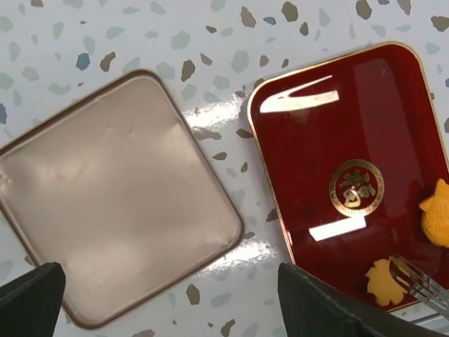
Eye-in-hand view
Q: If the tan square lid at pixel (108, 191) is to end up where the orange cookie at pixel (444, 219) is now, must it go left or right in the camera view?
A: right
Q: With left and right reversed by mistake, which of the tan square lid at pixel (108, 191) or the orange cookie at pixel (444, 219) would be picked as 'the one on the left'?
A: the orange cookie
